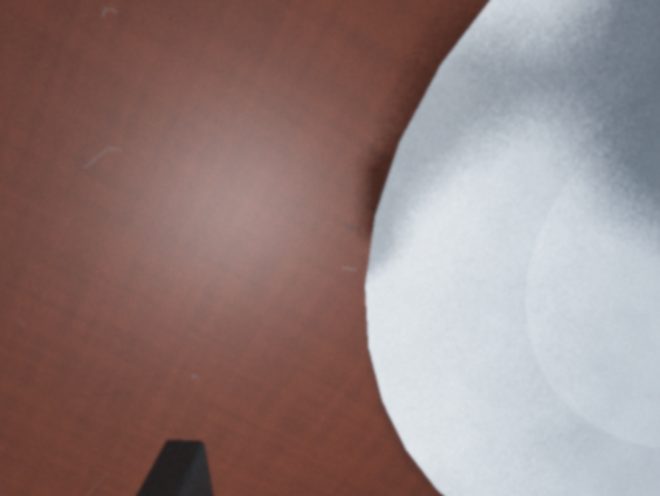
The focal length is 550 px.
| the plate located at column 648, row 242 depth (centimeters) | 15.6 |
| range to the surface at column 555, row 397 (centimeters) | 17.8 |
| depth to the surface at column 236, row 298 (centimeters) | 18.2 |
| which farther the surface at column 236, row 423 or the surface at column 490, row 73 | surface at column 236, row 423 |
